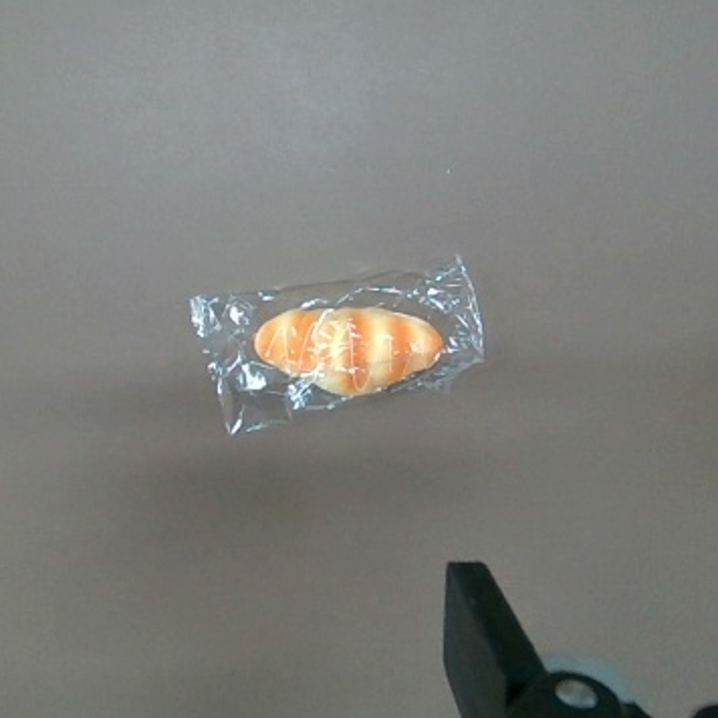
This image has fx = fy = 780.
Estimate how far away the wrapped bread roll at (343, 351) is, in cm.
55.7
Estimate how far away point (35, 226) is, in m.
0.567
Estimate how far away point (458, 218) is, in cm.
55.7
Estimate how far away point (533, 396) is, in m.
0.569
